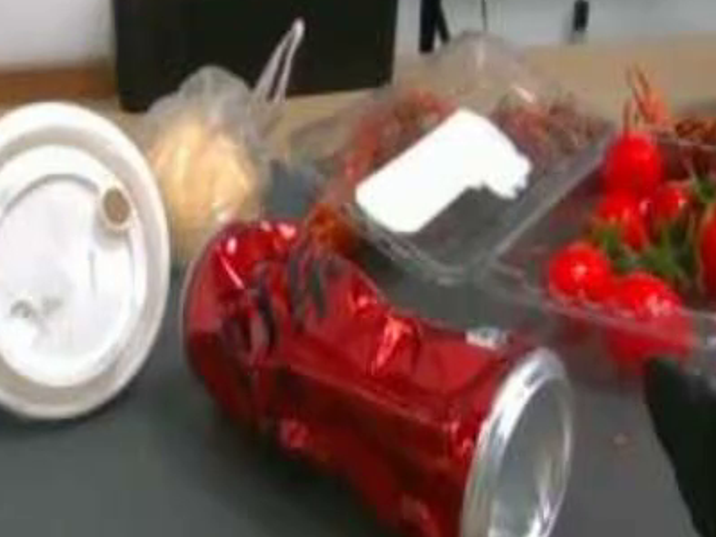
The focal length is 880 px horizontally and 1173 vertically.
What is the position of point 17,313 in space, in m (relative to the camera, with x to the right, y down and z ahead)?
(-0.123, 0.012, 0.304)

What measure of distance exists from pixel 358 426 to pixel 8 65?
571 mm

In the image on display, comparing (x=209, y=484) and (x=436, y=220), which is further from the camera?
(x=436, y=220)

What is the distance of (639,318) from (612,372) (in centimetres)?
2.2

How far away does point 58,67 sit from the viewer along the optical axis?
2.407 feet

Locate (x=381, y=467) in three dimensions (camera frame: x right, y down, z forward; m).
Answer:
(0.006, 0.045, 0.265)

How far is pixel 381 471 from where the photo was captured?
0.265 m

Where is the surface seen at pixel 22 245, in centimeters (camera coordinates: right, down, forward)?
(-12.1, -0.6, 30.3)

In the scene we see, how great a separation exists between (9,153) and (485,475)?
0.186m

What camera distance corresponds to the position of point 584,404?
349 millimetres

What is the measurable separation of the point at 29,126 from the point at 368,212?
0.532ft

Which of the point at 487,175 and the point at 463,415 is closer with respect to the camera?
the point at 463,415

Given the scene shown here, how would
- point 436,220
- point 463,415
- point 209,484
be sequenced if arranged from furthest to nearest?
point 436,220, point 209,484, point 463,415

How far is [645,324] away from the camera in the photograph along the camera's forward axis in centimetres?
34.5

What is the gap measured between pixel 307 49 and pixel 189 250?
1.049 feet

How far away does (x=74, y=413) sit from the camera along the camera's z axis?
327mm

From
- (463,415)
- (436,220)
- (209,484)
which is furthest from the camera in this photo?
(436,220)

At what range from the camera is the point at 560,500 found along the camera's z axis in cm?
27.2

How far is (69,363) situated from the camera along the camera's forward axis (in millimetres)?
313

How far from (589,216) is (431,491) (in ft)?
0.718

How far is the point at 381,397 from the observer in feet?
0.845

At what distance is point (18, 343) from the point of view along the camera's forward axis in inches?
11.98
